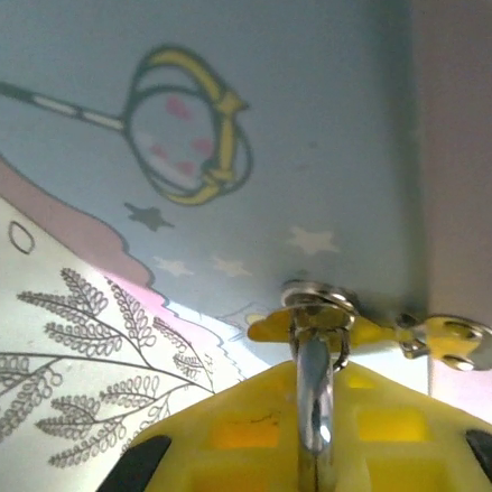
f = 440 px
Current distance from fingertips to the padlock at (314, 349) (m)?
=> about 0.03 meters
